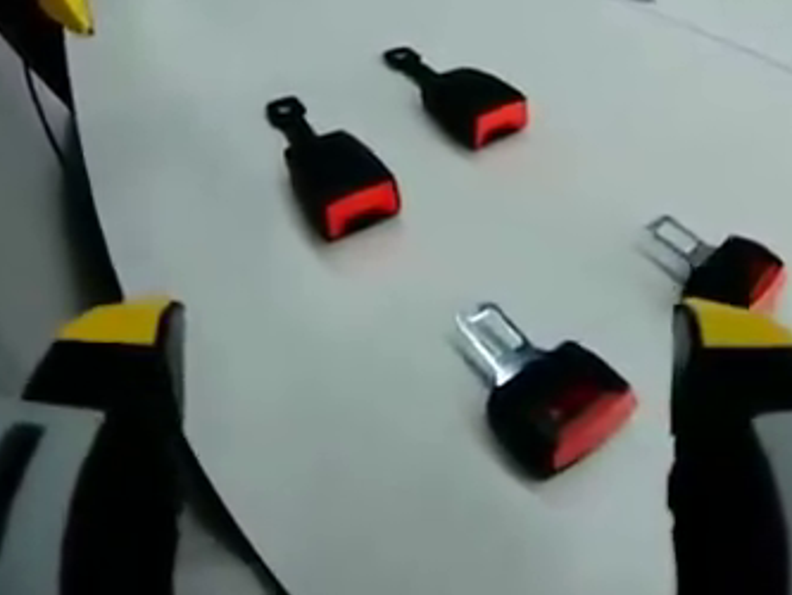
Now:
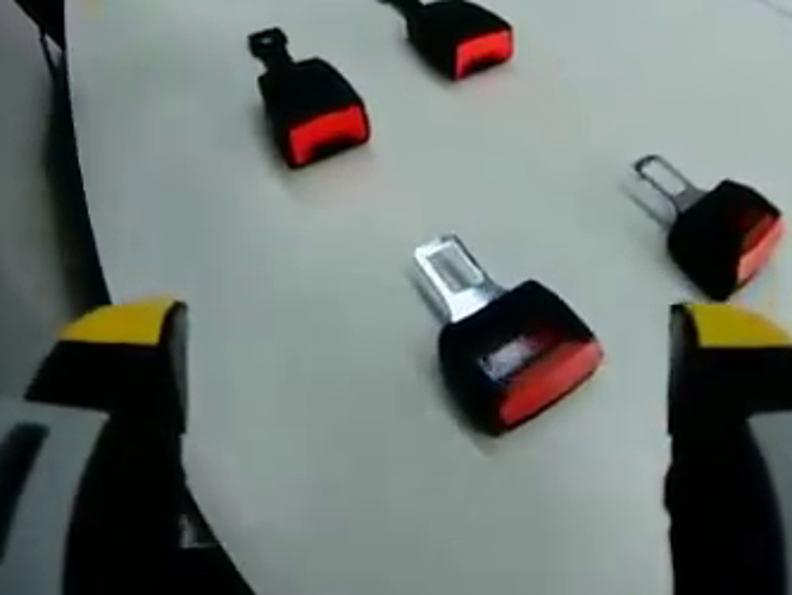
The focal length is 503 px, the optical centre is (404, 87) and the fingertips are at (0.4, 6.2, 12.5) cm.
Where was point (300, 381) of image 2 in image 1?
[356, 444]
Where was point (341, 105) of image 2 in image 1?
[373, 181]
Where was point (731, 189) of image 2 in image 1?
[738, 243]
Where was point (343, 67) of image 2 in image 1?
[368, 140]
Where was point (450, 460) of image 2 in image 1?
[502, 506]
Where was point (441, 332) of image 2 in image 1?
[489, 394]
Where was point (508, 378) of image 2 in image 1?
[555, 429]
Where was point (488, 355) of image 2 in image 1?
[536, 411]
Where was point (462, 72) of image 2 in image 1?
[481, 142]
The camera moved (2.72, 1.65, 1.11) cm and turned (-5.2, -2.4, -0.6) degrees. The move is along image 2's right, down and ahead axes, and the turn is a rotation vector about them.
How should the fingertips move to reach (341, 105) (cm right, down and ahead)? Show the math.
Same point in image 1: (373, 181)
Lens distortion: small
Corrected for the turn = (373, 181) rotated by (5.2, 2.4, 0.6) degrees = (394, 134)
Shift in x = 394 - 341 = 53 px
Pixels from centre = 394 - 404 = -10 px
Depth = (focal length * move right - pixels from centre * move ahead) / shift = (503 * 2.72 - (-10) * 1.11) / 53 = (1368.16 - (-11.1)) / 53 = 1379.26 / 53 = 26.0 cm
Right of the camera = (x - centre x) * depth / focal length = (341 - 404) * 26.0 / 503 = -3.3 cm
Down from the camera = (y - centre y) * depth / focal length = (105 - 87) * 26.0 / 503 = 0.9 cm
From the fingertips = (right, down, depth) - fingertips = (-3.3, 0.9, 26.0) - (0.4, 6.2, 12.5) = (-3.7, -5.3, 13.5) cm
If I closed now, would that point be between the fingertips? no
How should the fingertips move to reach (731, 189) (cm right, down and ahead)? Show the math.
Same point in image 1: (738, 243)
Lens distortion: too large to triangulate
Depth ≈ 20.2 cm
Right of the camera ≈ 15.8 cm
Down from the camera ≈ 4.9 cm
From the fingertips = (right, down, depth) - fingertips = (15.8, 4.9, 20.2) - (0.4, 6.2, 12.5) = (15.4, -1.3, 7.7) cm
If I closed now, would that point be between the fingertips? no
